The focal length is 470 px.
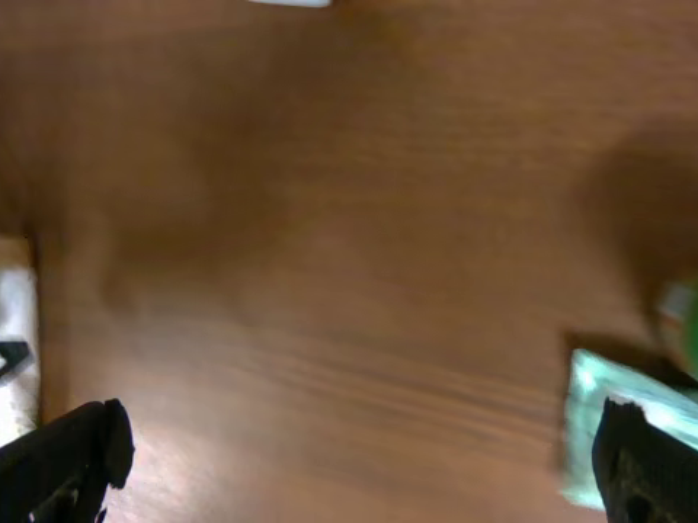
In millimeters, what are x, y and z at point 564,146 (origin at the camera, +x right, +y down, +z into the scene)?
(128, -68, 278)

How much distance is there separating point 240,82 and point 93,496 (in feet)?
1.088

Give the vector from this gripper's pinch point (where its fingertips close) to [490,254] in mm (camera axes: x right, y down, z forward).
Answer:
(88, -39, 198)

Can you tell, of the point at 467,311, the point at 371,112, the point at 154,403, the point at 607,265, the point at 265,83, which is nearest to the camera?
the point at 607,265

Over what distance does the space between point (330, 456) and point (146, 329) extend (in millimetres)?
187

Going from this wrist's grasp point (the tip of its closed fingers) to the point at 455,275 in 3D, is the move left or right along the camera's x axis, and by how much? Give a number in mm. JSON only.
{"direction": "right", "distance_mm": 68}

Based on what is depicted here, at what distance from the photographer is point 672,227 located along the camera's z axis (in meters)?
0.257

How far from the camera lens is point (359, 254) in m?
0.324

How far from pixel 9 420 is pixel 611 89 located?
1.727 ft

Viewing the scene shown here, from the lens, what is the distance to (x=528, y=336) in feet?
0.930

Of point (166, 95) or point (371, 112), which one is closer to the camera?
point (371, 112)

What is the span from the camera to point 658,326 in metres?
0.259

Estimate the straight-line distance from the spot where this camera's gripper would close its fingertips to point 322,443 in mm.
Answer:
257

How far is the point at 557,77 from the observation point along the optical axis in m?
0.280

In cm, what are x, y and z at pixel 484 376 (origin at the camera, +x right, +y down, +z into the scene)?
(8.4, 7.2, 29.3)

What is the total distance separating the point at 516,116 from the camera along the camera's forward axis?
0.288 m

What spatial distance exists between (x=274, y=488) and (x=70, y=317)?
0.243 m

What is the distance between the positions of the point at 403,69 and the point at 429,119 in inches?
1.59

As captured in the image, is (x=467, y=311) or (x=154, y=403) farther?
(x=154, y=403)

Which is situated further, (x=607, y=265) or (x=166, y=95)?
(x=166, y=95)

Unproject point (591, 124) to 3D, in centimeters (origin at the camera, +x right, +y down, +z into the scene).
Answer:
(14.1, -8.0, 27.3)

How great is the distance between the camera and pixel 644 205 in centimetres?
26.2

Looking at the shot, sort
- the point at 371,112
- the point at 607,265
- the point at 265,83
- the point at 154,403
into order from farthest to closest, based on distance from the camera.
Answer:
the point at 154,403, the point at 265,83, the point at 371,112, the point at 607,265

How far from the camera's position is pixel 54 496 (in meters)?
0.079

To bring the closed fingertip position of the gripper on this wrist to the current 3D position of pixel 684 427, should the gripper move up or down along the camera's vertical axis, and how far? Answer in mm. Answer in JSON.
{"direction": "down", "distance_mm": 46}

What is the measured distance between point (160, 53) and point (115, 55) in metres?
0.051

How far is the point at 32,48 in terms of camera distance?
0.452 metres
